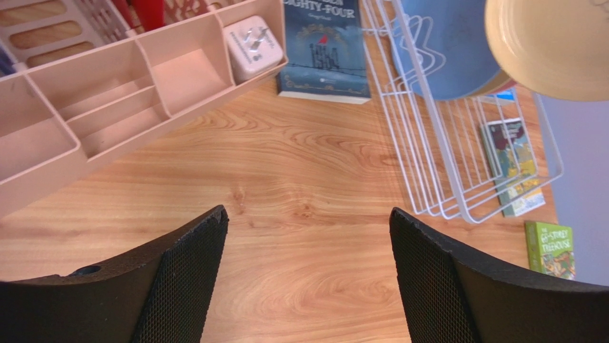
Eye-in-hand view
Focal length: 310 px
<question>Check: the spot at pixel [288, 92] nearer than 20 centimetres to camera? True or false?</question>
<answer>false</answer>
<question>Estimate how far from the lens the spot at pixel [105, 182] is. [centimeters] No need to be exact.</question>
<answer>30</answer>
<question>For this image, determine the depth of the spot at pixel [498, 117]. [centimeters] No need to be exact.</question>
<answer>69</answer>
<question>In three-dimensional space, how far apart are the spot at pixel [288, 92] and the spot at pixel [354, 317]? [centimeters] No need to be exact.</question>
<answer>31</answer>
